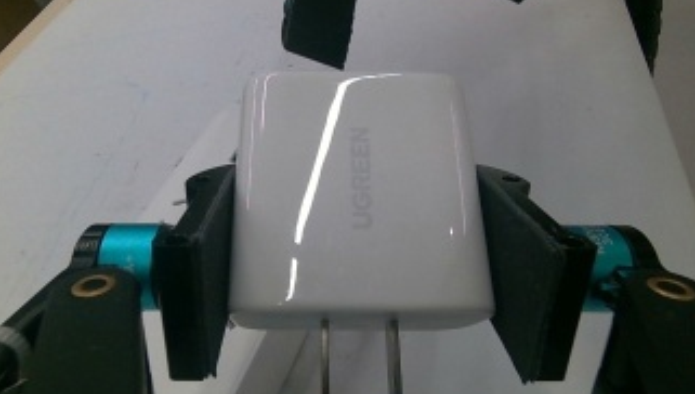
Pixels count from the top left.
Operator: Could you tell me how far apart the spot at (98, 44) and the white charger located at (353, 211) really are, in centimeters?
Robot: Around 42.6 centimeters.
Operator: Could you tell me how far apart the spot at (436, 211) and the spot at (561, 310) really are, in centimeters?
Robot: Around 2.4 centimeters.
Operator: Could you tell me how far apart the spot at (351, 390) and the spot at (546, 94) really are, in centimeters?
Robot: Around 17.2 centimeters.
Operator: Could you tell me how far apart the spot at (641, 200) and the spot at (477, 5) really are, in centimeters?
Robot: Around 17.2 centimeters.
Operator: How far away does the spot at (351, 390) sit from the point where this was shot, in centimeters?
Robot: About 16.9 centimeters.
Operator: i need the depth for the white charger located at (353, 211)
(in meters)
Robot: Around 0.079 meters.
